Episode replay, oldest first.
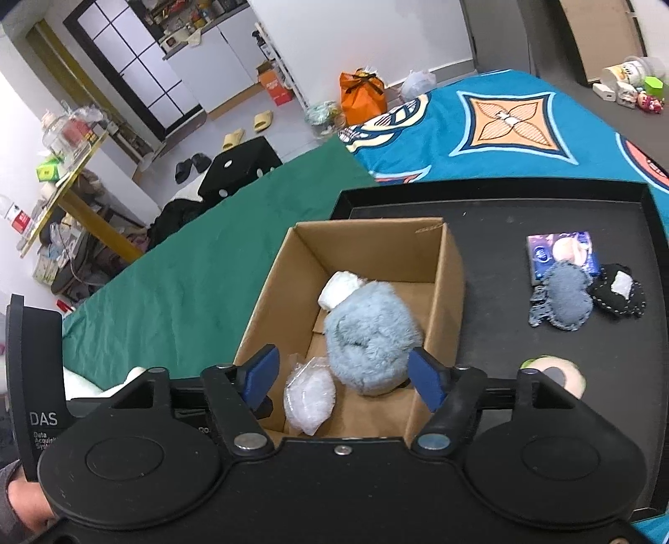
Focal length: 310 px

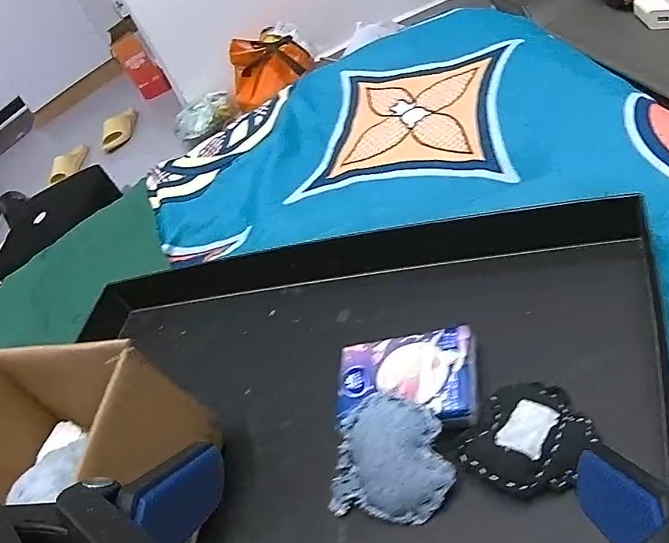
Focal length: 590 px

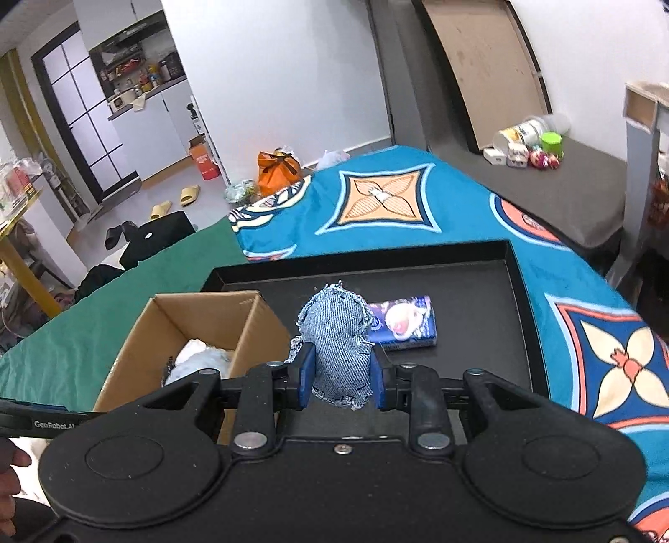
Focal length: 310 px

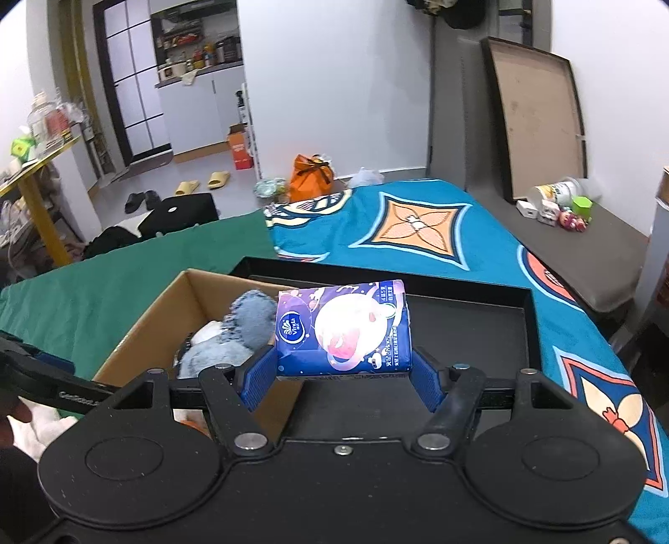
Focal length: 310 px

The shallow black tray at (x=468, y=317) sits 36 cm from the camera.
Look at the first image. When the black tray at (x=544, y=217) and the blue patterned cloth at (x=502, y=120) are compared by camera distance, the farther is the blue patterned cloth.
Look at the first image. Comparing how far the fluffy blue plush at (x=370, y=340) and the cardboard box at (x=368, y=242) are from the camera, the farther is the cardboard box.
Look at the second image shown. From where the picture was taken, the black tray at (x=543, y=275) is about 32 cm away.
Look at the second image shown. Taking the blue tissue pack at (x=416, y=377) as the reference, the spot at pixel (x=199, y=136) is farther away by 109 cm.
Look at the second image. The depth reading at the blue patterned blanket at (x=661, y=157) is 33 cm.
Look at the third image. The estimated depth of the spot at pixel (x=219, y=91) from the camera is 115 cm.
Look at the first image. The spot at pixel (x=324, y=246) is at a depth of 31 cm.
